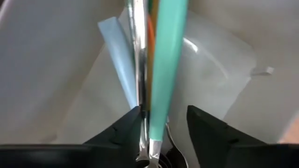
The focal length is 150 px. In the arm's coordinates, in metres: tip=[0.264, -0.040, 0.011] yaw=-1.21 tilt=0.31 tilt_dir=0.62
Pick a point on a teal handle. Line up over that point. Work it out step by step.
Teal handle: at (164, 70)
Spot straight below the gripper: (164, 111)
Gap right in the image ~ -0.001 m
Gap up in the image ~ 0.029 m
Image right, in the arm's axes = (cos(yaw), sin(yaw)) = (cos(-1.21), sin(-1.21)) = (0.353, -0.936)
Image up, in the arm's axes = (-sin(yaw), cos(yaw)) = (0.936, 0.353)
Move = gap right * image right + gap up * image up = -0.001 * (0.353, -0.936) + 0.029 * (0.936, 0.353) = (0.027, 0.011) m
New position = tip + move = (0.264, -0.040) + (0.027, 0.011) = (0.291, -0.029) m
Length of the move = sqrt(0.027**2 + 0.011**2) = 0.029 m
Lined up to begin with (within 0.02 m)? 0.029 >= 0.02, so no
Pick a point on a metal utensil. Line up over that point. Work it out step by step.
Metal utensil: at (138, 56)
Spot straight below the gripper: (164, 111)
Gap right in the image ~ -0.017 m
Gap up in the image ~ 0.038 m
Image right, in the arm's axes = (cos(yaw), sin(yaw)) = (cos(-1.21), sin(-1.21)) = (0.353, -0.936)
Image up, in the arm's axes = (-sin(yaw), cos(yaw)) = (0.936, 0.353)
Move = gap right * image right + gap up * image up = -0.017 * (0.353, -0.936) + 0.038 * (0.936, 0.353) = (0.030, 0.029) m
New position = tip + move = (0.264, -0.040) + (0.030, 0.029) = (0.294, -0.011) m
Length of the move = sqrt(0.030**2 + 0.029**2) = 0.042 m
Lined up to begin with (within 0.02 m)? 0.042 >= 0.02, so no
